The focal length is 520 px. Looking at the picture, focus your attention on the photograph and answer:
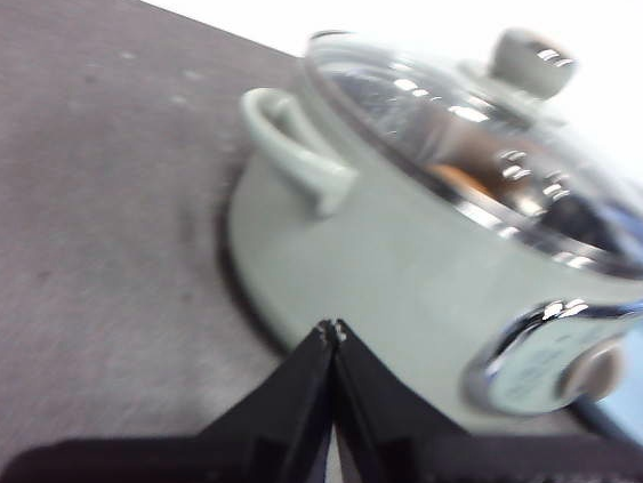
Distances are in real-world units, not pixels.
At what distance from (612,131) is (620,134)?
2.1 centimetres

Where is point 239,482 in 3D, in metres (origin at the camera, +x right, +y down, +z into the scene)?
(-0.008, 0.024, 0.053)

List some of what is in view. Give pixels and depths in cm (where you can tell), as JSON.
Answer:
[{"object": "steamer", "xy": [392, 266], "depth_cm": 22.9}, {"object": "handle", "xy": [295, 158], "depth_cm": 21.9}, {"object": "potato", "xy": [460, 177]}]

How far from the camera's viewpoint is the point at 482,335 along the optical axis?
0.231 m

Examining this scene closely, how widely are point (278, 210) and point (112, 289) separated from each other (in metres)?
0.101

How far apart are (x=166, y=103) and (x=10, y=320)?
291 mm

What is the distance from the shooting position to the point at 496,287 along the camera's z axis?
0.716 feet

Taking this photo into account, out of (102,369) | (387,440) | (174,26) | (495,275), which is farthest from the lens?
(174,26)

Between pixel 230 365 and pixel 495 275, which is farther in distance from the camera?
pixel 230 365

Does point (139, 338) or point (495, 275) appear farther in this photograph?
point (139, 338)

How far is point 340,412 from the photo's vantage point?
10.9 centimetres

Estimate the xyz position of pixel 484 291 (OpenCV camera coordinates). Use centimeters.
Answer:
(6.9, 2.1, 22.0)

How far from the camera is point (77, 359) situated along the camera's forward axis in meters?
0.244

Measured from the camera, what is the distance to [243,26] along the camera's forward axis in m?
0.744

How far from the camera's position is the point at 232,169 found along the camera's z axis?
0.438 m

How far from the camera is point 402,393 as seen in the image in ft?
0.304

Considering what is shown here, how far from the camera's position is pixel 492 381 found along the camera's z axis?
241 mm

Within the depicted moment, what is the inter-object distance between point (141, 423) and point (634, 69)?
3.366 feet
